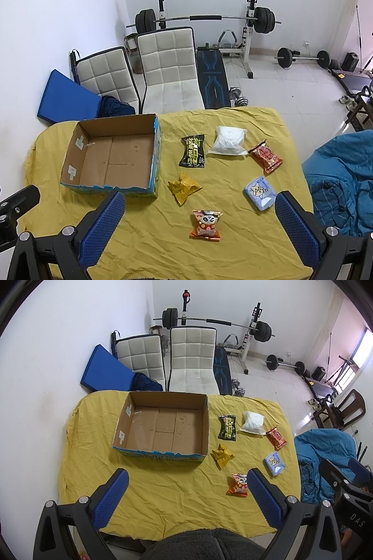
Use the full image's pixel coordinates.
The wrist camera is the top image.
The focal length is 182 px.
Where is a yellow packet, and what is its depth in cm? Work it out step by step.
Position in the image: (184, 188)
Endpoints: (173, 195), (191, 178)
Size in the image = sqrt((191 - 173)^2 + (195 - 178)^2) = 25 px
Real size: about 7.4 cm
Distance = focal length * real size / size in the image = 182 * 7.4 / 25 = 53.9 cm
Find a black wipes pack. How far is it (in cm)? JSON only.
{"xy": [192, 150], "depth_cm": 60.6}
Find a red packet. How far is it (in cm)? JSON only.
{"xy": [266, 157], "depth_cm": 55.9}
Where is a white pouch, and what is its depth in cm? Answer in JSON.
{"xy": [229, 140], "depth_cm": 57.6}
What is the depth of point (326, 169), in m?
0.743
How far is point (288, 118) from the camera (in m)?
1.594
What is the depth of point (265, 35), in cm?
200.3
